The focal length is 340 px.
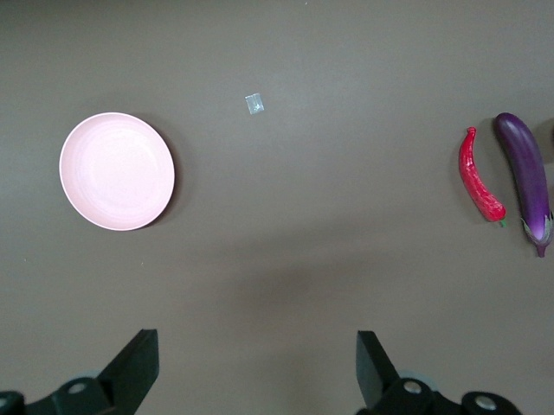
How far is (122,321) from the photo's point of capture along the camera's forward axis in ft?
2.060

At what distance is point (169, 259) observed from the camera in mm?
604

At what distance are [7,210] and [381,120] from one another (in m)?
0.680

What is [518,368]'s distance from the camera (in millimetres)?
604

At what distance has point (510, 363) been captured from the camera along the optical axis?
0.603m

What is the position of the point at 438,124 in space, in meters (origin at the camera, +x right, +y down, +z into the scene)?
(0.259, -0.143, 0.545)

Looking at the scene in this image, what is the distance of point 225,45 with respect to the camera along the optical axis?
541mm

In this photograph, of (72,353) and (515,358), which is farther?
(72,353)

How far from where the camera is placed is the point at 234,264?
599mm

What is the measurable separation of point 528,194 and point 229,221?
0.489 m

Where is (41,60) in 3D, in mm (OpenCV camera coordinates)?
(-400, -255, 560)

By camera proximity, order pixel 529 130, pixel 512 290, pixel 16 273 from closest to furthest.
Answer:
pixel 529 130, pixel 512 290, pixel 16 273

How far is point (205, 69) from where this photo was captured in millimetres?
548

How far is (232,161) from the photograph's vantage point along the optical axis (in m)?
0.570

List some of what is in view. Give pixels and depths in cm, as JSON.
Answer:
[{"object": "pink plate", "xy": [117, 171], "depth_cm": 57.7}, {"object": "small pale tag", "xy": [253, 104], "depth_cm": 55.4}]

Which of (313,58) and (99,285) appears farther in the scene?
(99,285)

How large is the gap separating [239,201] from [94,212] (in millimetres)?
254

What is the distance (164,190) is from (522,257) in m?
0.623
